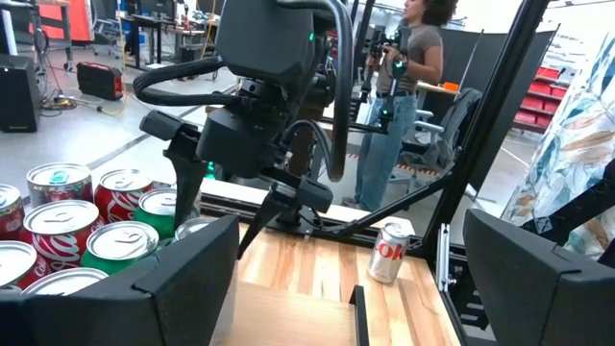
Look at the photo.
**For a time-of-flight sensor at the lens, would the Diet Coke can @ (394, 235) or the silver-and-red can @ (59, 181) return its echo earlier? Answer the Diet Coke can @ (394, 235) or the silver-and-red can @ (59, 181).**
The silver-and-red can.

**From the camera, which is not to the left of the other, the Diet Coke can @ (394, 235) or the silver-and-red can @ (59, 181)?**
The Diet Coke can.

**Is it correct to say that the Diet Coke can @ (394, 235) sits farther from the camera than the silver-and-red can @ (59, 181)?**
Yes.

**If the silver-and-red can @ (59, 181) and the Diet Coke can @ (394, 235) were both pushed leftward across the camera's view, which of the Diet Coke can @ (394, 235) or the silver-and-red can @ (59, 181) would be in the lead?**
The silver-and-red can.

